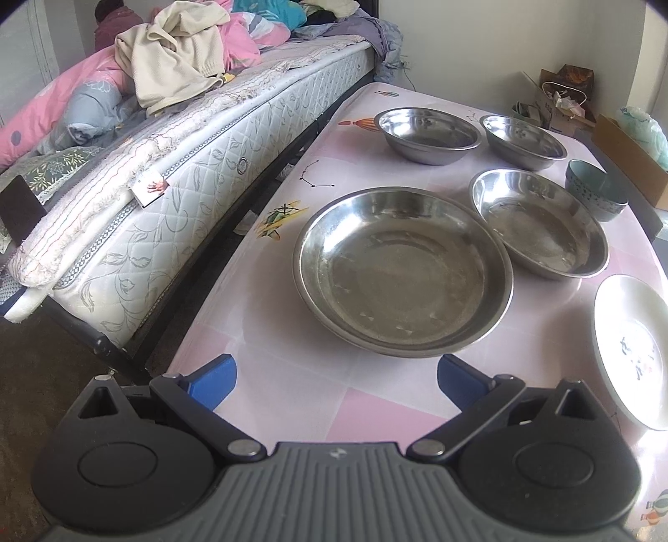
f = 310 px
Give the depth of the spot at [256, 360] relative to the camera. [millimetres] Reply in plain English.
Maybe 250 mm.

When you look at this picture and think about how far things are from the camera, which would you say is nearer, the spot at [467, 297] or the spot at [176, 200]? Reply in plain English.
The spot at [467, 297] sits closer.

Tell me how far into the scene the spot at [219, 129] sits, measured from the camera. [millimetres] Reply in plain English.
581 mm or so.

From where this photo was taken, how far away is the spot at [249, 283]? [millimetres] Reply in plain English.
Approximately 299 mm.

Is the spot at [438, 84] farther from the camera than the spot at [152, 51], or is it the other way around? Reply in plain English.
The spot at [438, 84].

